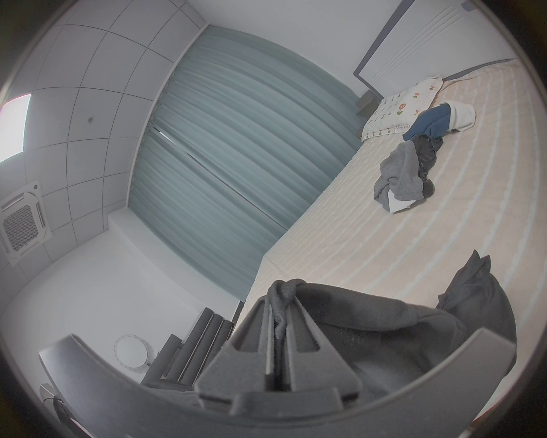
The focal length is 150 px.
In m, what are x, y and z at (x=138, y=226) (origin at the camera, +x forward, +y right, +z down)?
(2.074, -2.435, 0.140)

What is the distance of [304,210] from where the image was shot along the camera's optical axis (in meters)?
1.663

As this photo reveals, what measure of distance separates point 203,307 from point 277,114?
2828 millimetres

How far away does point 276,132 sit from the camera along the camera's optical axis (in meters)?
1.412

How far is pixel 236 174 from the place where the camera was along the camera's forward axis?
5.362 ft

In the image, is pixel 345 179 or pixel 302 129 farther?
pixel 302 129

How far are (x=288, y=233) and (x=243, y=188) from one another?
2.517ft

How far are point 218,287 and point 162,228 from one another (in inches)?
55.35

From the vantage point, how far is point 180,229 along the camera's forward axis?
2.079 metres

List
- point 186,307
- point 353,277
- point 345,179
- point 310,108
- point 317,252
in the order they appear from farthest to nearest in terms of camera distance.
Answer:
point 186,307, point 310,108, point 345,179, point 317,252, point 353,277

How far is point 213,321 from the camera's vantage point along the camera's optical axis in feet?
6.143

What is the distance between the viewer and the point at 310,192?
1584 millimetres

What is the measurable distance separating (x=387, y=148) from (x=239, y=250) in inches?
76.55

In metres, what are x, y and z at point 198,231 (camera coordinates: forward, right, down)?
(2.027, -1.099, 0.190)

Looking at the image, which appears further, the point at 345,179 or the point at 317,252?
the point at 345,179

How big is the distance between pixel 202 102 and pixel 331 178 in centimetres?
175.1

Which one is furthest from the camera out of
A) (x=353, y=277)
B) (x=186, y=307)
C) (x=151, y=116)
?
(x=186, y=307)

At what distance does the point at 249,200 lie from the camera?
1.724 m

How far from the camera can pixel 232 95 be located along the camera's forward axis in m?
1.308

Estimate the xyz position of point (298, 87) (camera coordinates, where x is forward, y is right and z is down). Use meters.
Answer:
(1.206, 0.271, -1.371)

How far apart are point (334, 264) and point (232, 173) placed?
1496 mm

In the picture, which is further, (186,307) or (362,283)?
(186,307)

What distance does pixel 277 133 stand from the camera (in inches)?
55.75
